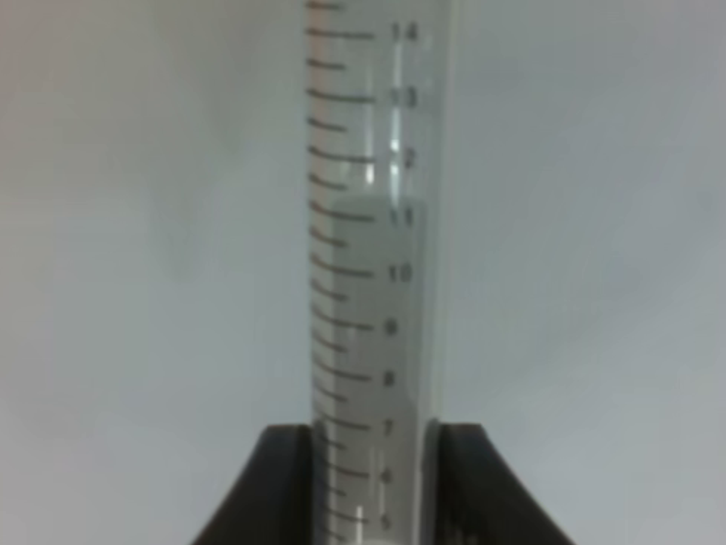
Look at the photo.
> How far is point (597, 435) from where the picture was taken?
The camera is 10.2 inches from point (597, 435).
> How far is it from point (686, 309) over to point (216, 158)?
Just about 5.3 inches.
> Please determine how far apart point (51, 89) and point (524, 177) are.
About 4.9 inches apart.
> Give me the range from the camera to point (51, 89).
It's roughly 9.0 inches from the lens.
> Tell me how far into the scene point (686, 309) sits, measured from the camera.
Approximately 10.0 inches.
